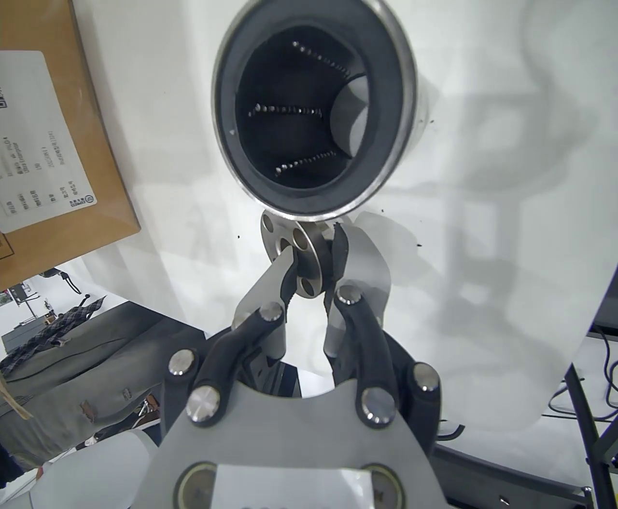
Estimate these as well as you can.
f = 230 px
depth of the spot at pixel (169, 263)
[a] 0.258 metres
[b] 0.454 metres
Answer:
[a] 0.258 metres
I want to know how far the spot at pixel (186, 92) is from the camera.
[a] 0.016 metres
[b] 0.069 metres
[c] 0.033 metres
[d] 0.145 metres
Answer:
[d] 0.145 metres
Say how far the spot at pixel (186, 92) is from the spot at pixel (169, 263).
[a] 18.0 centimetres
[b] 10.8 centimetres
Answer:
[a] 18.0 centimetres
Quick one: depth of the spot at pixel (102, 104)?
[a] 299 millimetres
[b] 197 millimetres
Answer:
[b] 197 millimetres
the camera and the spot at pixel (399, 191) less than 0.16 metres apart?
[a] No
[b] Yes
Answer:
[b] Yes
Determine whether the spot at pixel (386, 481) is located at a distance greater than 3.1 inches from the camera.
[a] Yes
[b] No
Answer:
[b] No
